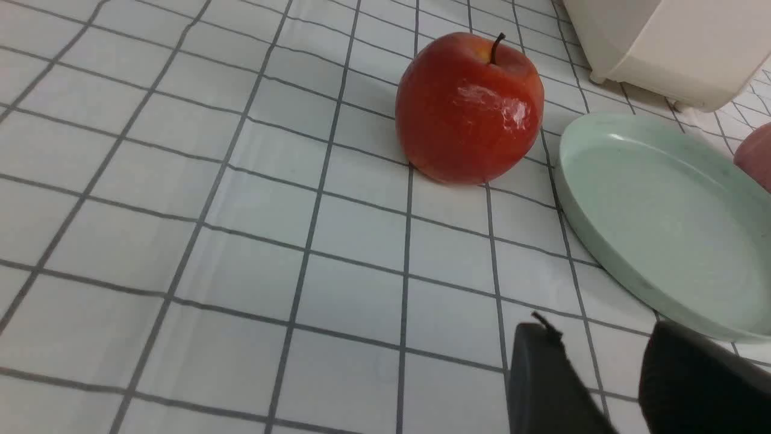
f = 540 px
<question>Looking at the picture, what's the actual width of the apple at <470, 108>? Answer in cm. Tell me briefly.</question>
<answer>Just about 7.6 cm.</answer>
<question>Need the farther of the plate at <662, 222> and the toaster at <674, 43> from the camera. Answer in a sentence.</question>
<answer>The toaster is further.</answer>
